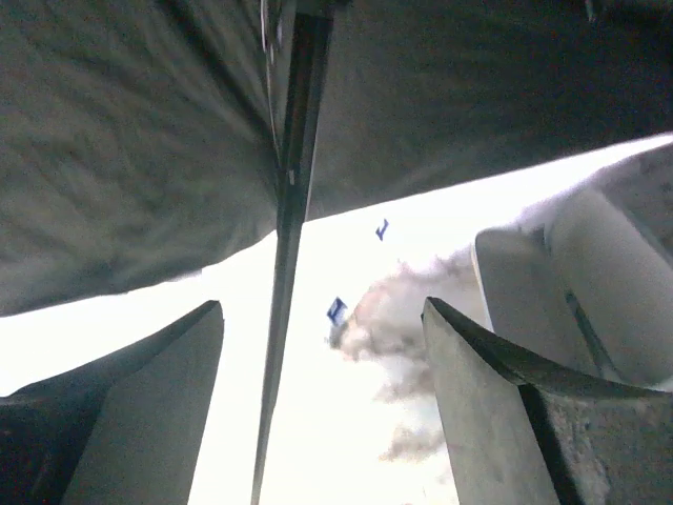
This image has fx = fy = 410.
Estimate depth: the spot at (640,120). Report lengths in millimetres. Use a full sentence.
Seen from the camera, the spot at (640,120) lies at a depth of 397 millimetres.
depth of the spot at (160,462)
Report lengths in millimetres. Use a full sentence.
Seen from the camera, the spot at (160,462) lies at a depth of 96 millimetres.
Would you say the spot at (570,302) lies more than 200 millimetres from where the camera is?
Yes
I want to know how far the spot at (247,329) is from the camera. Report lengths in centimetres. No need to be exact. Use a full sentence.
The spot at (247,329) lies at roughly 59 centimetres from the camera.
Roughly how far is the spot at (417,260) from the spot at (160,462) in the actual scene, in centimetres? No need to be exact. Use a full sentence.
Taking depth into account, the spot at (417,260) and the spot at (160,462) are 42 centimetres apart.
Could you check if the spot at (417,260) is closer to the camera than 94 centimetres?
Yes
